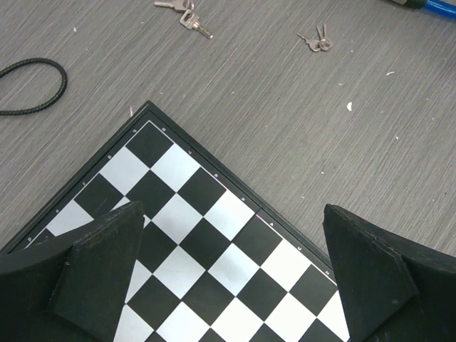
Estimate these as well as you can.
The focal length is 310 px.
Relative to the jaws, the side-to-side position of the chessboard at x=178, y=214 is 54mm to the left.
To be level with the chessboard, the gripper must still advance 79mm.
